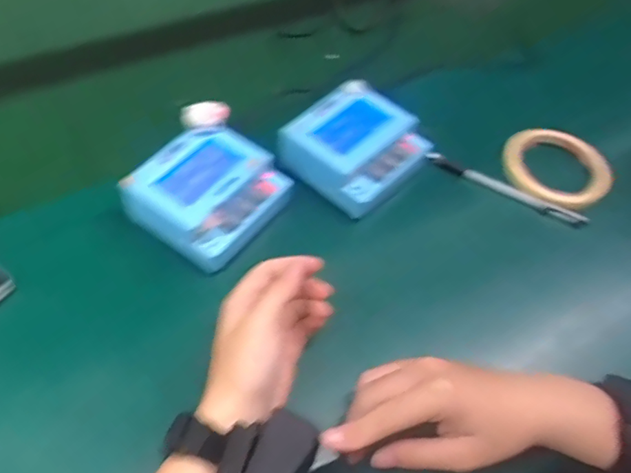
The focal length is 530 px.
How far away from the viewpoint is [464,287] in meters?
0.561

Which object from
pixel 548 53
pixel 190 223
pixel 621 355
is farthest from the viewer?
pixel 548 53

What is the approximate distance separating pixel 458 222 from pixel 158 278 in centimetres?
29.1

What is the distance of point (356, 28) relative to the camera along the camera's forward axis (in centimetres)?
65.5

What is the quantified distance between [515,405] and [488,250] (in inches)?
8.62

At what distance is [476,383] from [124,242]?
0.981 ft

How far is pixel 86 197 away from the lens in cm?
43.8

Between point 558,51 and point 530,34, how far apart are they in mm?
46

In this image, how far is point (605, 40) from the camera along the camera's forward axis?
622 mm

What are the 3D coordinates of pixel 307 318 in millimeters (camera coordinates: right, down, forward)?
(-6, 60, 388)

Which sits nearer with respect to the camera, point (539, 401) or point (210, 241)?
point (539, 401)

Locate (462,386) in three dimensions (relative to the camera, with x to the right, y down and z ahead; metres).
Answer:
(0.089, 0.091, 0.331)

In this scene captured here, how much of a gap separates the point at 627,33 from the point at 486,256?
0.926 ft

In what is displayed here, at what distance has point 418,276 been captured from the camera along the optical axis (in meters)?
0.577

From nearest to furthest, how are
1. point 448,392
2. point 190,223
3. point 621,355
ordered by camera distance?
point 448,392, point 190,223, point 621,355

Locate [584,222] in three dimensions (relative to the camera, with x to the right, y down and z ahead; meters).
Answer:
(0.242, -0.013, 0.498)

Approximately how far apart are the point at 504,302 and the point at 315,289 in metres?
0.255

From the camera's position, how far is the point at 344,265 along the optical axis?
0.592 meters

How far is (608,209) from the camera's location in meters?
0.506

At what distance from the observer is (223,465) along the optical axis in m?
0.287

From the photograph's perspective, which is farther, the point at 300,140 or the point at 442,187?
the point at 442,187

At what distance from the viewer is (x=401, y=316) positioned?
59.7cm

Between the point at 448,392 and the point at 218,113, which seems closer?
the point at 448,392
